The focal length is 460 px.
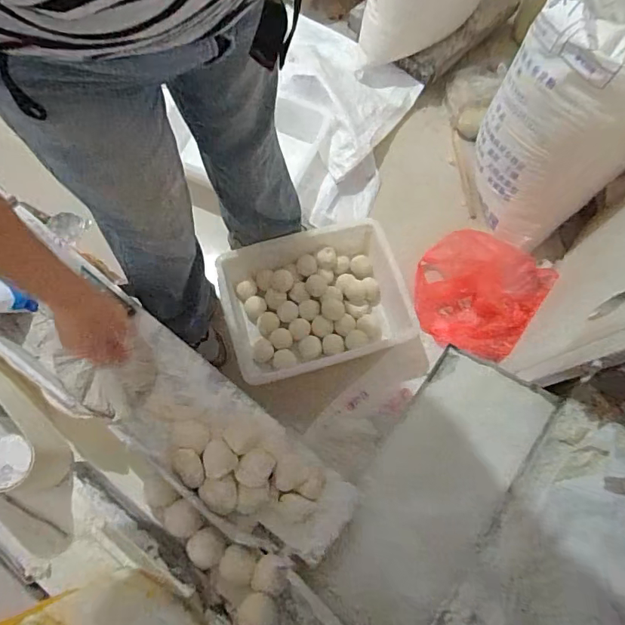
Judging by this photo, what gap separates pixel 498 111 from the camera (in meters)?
1.07

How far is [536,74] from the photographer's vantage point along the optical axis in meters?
0.94

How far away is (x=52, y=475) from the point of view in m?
0.71

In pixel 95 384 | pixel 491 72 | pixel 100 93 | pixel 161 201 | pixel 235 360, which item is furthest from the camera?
pixel 491 72

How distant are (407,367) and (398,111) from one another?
2.437 feet

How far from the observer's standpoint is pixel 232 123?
0.72 m

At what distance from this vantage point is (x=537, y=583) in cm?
62.0

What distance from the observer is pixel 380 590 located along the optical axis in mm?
681

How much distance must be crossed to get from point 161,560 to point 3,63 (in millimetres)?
599

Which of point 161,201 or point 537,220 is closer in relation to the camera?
point 161,201

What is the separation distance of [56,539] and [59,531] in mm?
11

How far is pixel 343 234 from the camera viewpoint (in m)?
1.17

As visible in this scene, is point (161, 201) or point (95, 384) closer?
point (161, 201)

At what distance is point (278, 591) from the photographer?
0.64 meters

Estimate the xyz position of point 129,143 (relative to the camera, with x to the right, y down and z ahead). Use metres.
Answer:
(-0.213, -0.197, 0.538)

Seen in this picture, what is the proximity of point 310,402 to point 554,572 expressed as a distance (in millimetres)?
597

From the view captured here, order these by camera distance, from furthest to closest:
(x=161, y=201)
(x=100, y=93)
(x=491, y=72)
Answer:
(x=491, y=72) > (x=161, y=201) > (x=100, y=93)

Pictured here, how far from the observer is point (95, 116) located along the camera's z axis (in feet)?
1.58

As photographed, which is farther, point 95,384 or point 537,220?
point 537,220

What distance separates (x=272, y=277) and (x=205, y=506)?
1.979ft

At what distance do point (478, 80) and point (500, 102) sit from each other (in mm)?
316

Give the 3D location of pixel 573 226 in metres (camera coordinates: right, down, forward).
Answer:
(0.704, -0.233, 1.251)

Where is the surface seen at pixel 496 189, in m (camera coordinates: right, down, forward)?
(0.467, -0.313, 1.177)
